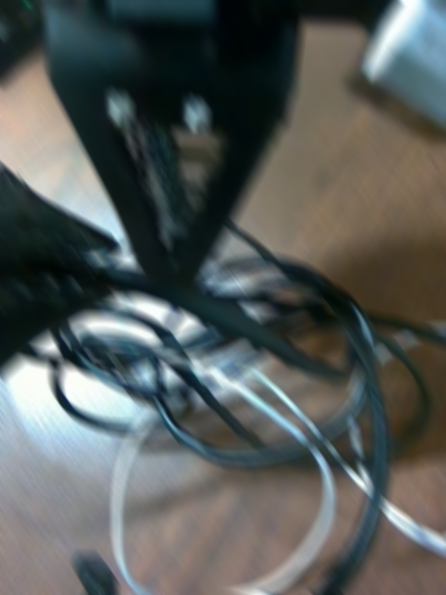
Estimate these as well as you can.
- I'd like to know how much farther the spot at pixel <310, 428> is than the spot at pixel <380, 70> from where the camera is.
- Approximately 0.105 m.
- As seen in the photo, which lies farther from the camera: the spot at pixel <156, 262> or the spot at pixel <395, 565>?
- The spot at pixel <395, 565>.
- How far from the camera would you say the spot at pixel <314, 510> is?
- Approximately 0.202 m.
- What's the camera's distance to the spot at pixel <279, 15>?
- Approximately 0.104 m.
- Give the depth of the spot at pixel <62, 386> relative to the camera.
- Approximately 0.257 m.
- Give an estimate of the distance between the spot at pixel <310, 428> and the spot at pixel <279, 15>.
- Approximately 0.187 m.
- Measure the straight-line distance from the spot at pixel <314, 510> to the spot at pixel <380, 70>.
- Approximately 0.191 m.
